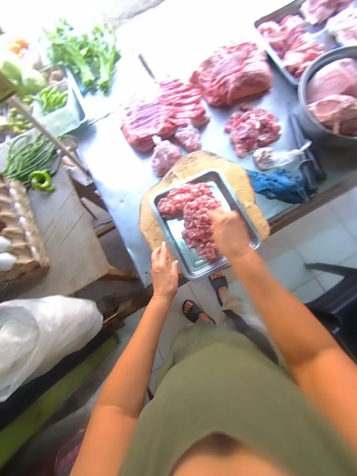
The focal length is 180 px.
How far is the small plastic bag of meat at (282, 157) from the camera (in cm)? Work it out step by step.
Edge pixels: (252, 155), (310, 146)
Real span: about 21.9 cm
Span in the image = sqrt((310 - 252)^2 + (155 - 146)^2) = 59 px
Depth = focal length * real span / span in the image = 180 * 21.9 / 59 = 66.8 cm
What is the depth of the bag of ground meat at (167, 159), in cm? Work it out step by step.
Edge pixels: (159, 136), (159, 177)
Real span: about 15.9 cm
Span in the image = 177 - 136 = 41 px
Depth = focal length * real span / span in the image = 180 * 15.9 / 41 = 69.8 cm
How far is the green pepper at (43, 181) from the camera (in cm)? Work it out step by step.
Edge pixels: (29, 180), (51, 180)
Real span: about 7.3 cm
Span in the image = 51 - 29 = 22 px
Depth = focal length * real span / span in the image = 180 * 7.3 / 22 = 59.7 cm
